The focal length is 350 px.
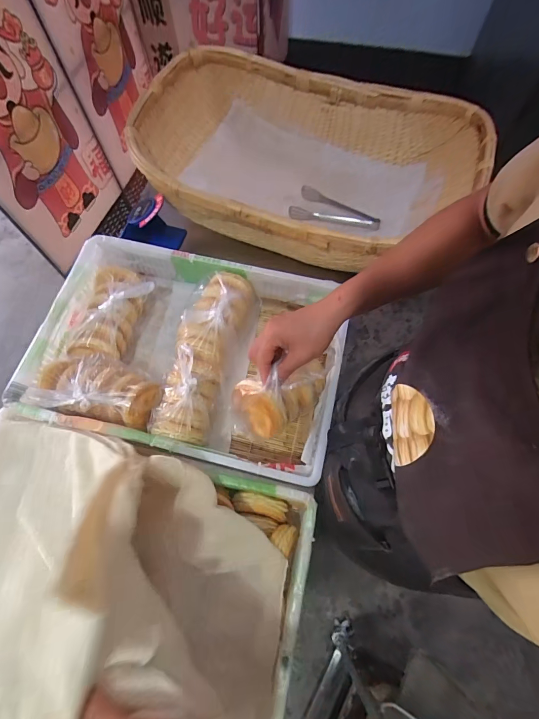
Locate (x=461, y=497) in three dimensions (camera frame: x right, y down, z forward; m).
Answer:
(0.153, 0.110, 0.283)

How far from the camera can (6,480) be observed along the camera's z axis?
605mm

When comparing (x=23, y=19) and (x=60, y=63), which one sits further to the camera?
(x=60, y=63)

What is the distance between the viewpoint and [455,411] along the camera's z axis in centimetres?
31.7

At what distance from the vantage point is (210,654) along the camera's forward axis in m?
0.527

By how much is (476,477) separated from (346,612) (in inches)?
53.54

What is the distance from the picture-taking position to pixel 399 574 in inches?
23.60

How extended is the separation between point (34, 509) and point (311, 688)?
1.267 metres

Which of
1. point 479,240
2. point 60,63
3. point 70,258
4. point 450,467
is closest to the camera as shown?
point 450,467

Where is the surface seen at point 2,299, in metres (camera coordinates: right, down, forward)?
(-1.295, -0.291, 1.713)

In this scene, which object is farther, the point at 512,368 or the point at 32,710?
the point at 32,710

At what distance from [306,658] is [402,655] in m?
0.346

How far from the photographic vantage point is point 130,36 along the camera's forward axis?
1.455 metres

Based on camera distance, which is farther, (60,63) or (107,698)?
(60,63)

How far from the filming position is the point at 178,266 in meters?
0.805

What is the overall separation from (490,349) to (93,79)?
1.707m

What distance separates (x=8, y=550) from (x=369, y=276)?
0.714 metres

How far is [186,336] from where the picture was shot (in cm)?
71.9

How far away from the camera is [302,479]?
23.86 inches

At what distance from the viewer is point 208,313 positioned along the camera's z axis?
713 mm

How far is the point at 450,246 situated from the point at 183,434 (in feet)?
1.711

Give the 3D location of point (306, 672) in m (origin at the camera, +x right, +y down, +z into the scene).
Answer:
(0.133, 1.131, 1.277)

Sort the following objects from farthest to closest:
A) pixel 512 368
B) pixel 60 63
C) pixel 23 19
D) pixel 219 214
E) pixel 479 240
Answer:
pixel 60 63
pixel 23 19
pixel 219 214
pixel 479 240
pixel 512 368
